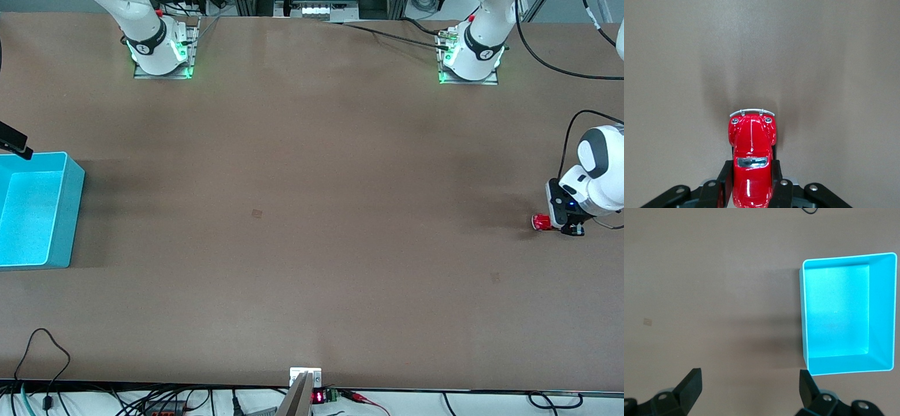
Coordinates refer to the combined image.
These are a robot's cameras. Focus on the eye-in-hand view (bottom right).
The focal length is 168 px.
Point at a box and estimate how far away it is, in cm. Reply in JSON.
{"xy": [845, 315], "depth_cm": 54.4}
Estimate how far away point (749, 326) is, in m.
0.56
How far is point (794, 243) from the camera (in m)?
0.52
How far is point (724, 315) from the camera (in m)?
0.56
